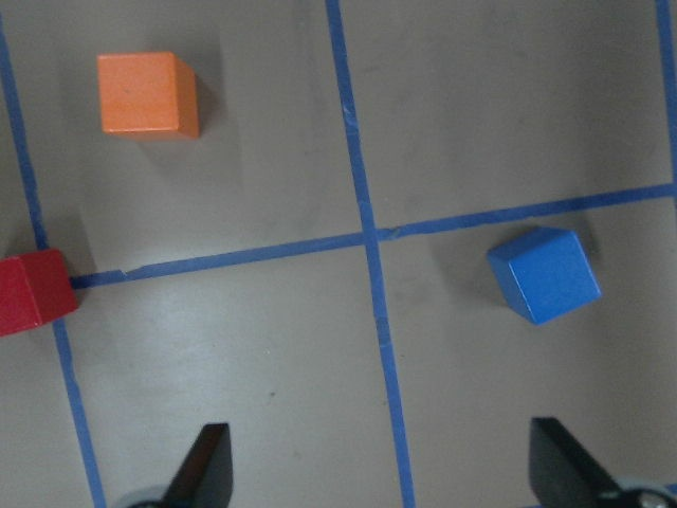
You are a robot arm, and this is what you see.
If a divider were set up midway between the blue block at (542, 269) and the red block at (36, 291), which compartment would the red block at (36, 291) end up in, from the camera's view: left or right?
(A) right
(B) left
Answer: (B) left
To crop this photo so the blue block at (542, 269) is cut out but the red block at (36, 291) stays in, which side should be trimmed: right or left?
(A) left
(B) right
Answer: (B) right
